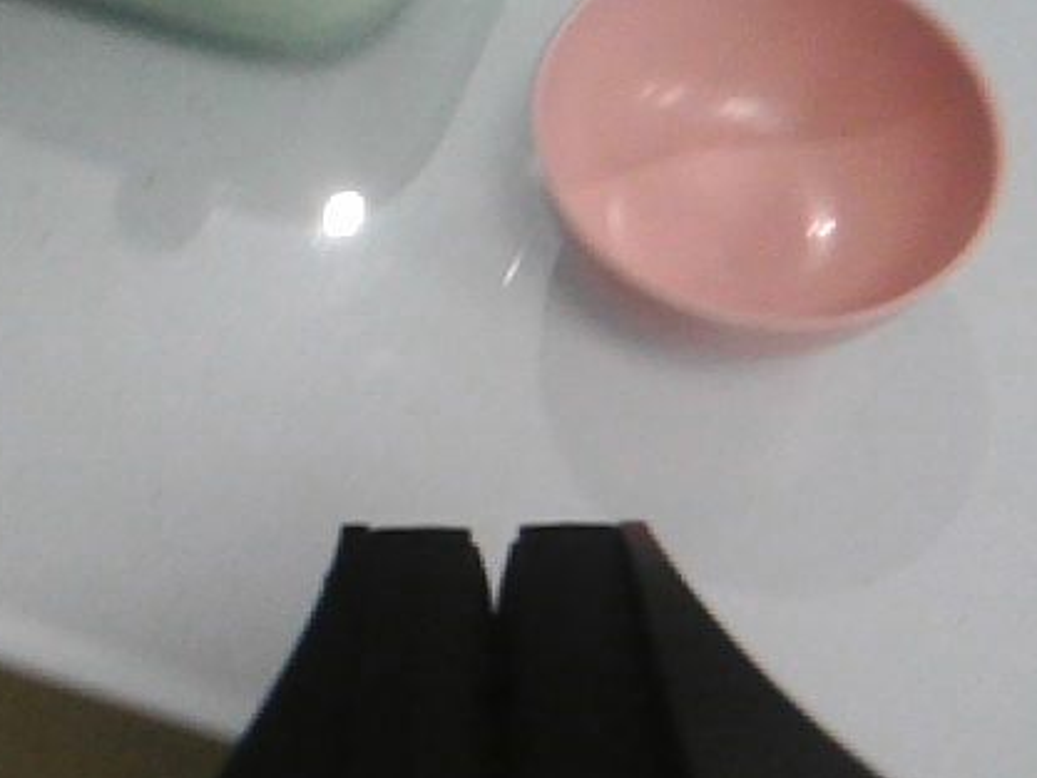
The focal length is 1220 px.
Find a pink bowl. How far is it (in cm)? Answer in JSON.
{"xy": [769, 140], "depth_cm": 40.6}
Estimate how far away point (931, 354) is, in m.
0.39
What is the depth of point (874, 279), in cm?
36.9
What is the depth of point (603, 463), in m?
0.36
